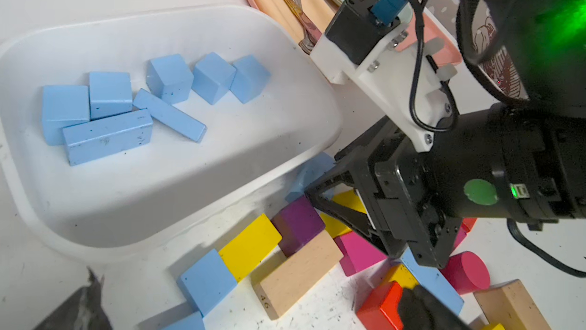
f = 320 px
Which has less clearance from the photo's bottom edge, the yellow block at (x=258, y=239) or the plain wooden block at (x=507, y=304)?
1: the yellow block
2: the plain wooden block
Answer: 2: the plain wooden block
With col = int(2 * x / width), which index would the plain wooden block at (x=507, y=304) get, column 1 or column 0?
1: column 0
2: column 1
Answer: 2: column 1
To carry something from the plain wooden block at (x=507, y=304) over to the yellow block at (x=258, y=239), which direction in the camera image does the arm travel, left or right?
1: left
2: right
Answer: 1: left
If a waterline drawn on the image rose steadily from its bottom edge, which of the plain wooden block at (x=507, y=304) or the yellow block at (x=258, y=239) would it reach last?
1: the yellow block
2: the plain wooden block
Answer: 1: the yellow block
